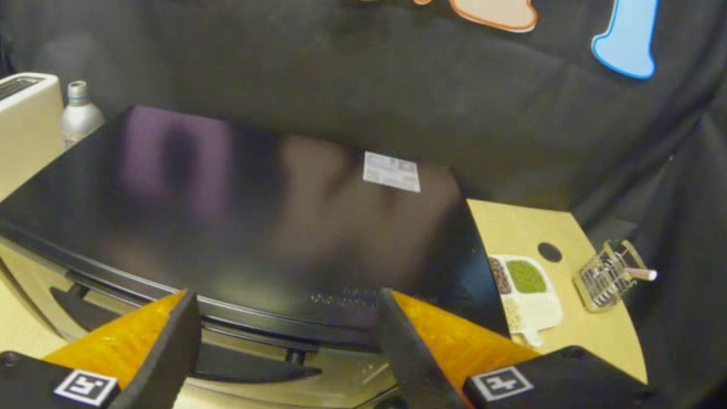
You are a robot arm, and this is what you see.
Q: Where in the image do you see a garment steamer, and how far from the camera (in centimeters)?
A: Can't see any garment steamer.
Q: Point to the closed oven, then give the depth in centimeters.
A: (243, 217), 20.5 centimeters
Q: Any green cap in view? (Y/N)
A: N.
